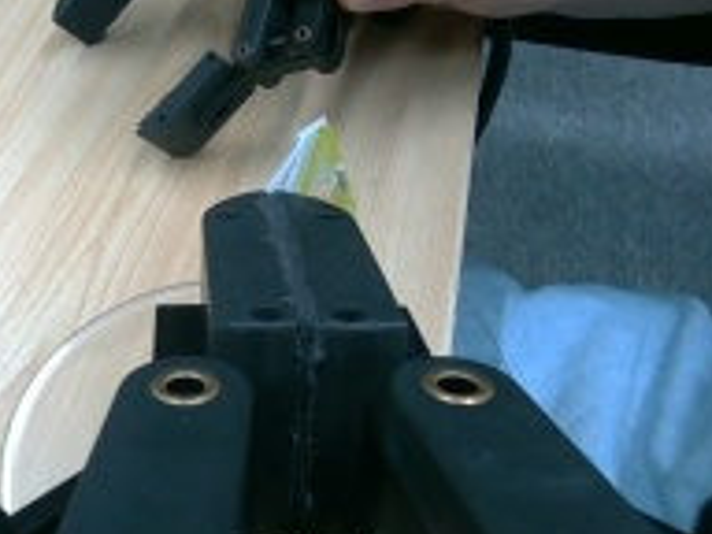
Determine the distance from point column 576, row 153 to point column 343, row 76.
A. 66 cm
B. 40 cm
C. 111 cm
C
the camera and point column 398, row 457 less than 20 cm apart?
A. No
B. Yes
B
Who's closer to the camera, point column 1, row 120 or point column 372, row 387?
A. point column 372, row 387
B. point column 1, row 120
A
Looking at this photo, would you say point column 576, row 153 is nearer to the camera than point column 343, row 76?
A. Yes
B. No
B
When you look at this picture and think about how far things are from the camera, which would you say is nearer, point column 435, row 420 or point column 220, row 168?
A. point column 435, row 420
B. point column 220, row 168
A
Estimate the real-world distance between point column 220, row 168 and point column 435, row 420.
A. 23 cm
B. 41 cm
A
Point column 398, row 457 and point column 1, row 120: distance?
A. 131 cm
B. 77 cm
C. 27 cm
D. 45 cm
C
